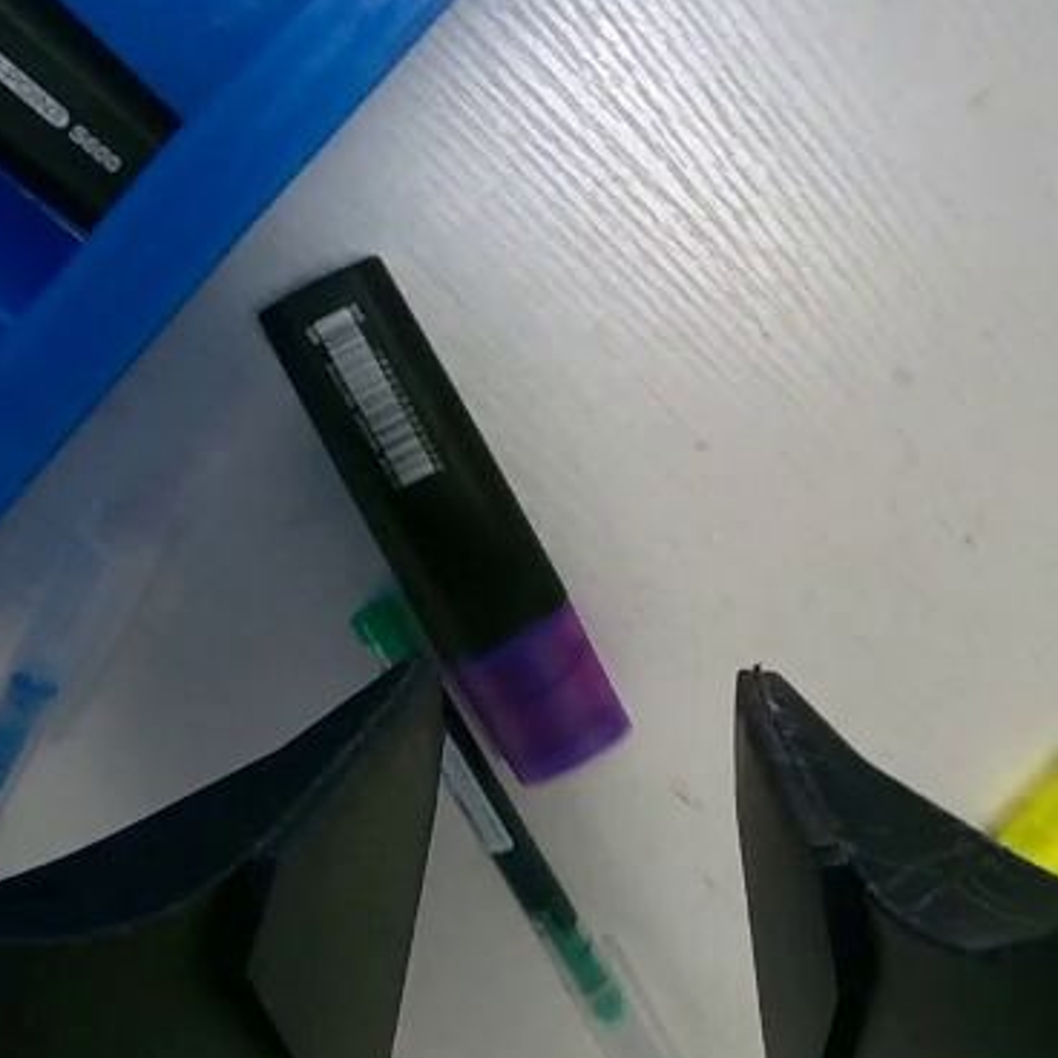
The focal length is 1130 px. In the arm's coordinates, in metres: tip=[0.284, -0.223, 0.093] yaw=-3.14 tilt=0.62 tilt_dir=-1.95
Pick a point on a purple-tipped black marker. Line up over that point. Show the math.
Purple-tipped black marker: at (481, 585)
Where the gripper would land: (505, 539)
Error right in the picture ≈ -0.005 m
Error up in the picture ≈ -0.008 m
Picture right, in the arm's axes = (cos(yaw), sin(yaw)) = (cos(-3.14), sin(-3.14)) = (-1.000, -0.002)
Picture up, in the arm's axes = (-sin(yaw), cos(yaw)) = (0.002, -1.000)
Move = error right * picture right + error up * picture up = -0.005 * (-1.000, -0.002) + (-0.008) * (0.002, -1.000) = (0.005, 0.008) m
Target = tip + move = (0.284, -0.223) + (0.005, 0.008) = (0.289, -0.215) m
Distance to move = sqrt(0.005^2 + 0.008^2) = 0.009 m
Already lined up (within 0.02 m)? 0.009 < 0.02, so yes
